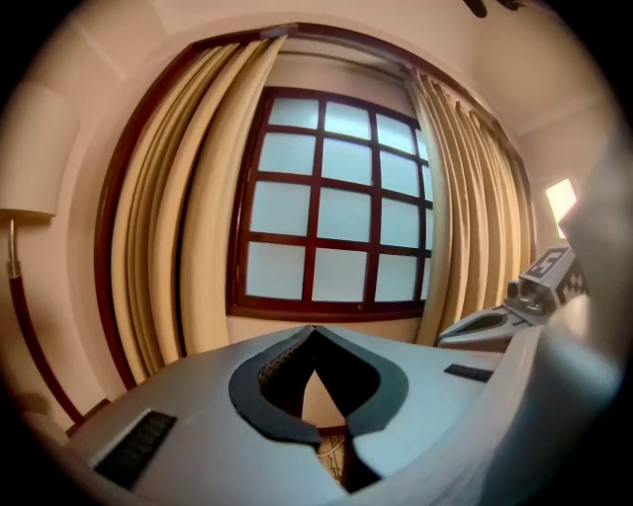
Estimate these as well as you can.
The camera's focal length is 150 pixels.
Query: By what amount is the surface at <425, 243> deeper than the surface at <232, 329> in cm?
Result: 11.8 centimeters
